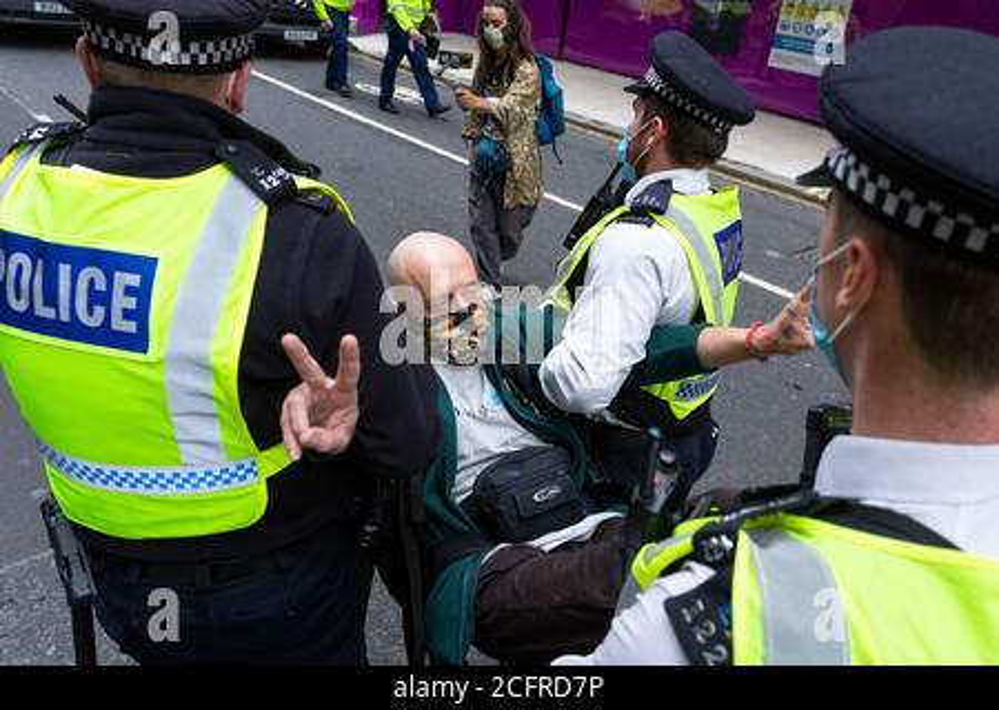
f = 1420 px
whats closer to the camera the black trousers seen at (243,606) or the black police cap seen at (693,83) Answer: The black trousers.
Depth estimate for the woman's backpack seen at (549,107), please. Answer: 4.98 metres.
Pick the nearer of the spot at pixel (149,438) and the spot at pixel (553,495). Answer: The spot at pixel (149,438).
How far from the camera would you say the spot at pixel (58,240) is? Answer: 2.05 metres.
